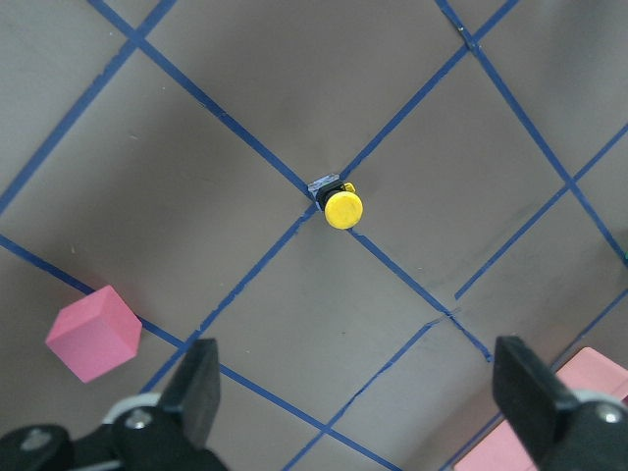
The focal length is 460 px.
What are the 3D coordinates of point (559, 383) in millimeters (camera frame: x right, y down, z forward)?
(58, 37, 112)

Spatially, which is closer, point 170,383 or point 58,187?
point 170,383

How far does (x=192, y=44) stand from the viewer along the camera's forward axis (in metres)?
0.43

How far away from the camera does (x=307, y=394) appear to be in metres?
0.62

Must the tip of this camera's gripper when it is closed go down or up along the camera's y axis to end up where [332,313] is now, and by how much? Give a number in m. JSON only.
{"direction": "down", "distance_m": 0.062}

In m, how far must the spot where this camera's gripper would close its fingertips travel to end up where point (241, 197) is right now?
0.36

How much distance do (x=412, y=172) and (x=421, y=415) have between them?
38.2cm

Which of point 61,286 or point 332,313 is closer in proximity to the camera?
point 61,286

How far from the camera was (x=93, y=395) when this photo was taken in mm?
539

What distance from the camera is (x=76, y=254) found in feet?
1.55

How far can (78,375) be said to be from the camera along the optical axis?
45.5 centimetres

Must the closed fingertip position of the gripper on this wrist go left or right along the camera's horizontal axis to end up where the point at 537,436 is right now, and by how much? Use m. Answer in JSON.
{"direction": "right", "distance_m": 0.042}

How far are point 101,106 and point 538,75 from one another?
47.0cm

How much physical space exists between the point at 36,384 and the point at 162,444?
0.53 m

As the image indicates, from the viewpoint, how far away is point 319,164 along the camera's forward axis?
1.644ft

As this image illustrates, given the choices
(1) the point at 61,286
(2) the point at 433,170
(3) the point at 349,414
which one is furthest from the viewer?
(3) the point at 349,414

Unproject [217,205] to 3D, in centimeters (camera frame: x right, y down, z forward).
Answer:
(-11.2, -3.1, 49.1)

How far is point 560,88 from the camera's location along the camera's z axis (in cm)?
54.0

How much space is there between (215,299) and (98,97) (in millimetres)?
244

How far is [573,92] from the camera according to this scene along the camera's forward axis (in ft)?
1.79

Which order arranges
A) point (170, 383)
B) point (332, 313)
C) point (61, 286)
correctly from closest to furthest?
point (170, 383)
point (61, 286)
point (332, 313)

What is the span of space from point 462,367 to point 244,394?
1.040ft

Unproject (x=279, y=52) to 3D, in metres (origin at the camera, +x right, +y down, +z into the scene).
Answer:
(-0.042, -0.177, 0.447)

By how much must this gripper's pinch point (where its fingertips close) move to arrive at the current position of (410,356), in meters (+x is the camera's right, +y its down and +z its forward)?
(0.113, 0.133, 0.482)

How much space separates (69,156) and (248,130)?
0.17m

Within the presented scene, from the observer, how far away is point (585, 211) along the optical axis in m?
0.62

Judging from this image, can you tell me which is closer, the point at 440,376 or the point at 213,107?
the point at 213,107
